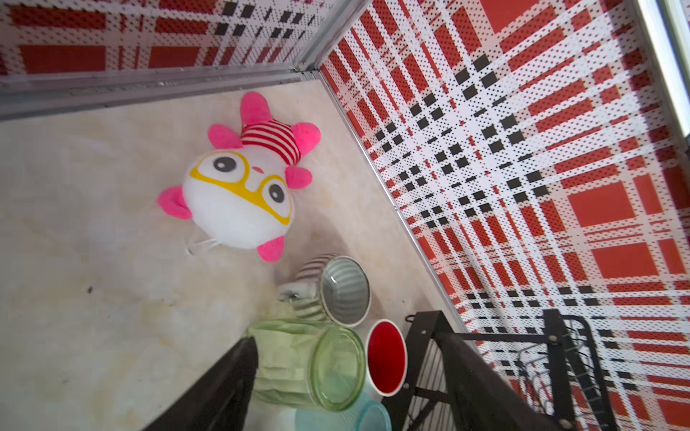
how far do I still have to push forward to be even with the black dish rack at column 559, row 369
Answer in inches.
Approximately 4 inches.

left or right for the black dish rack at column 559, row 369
Right.

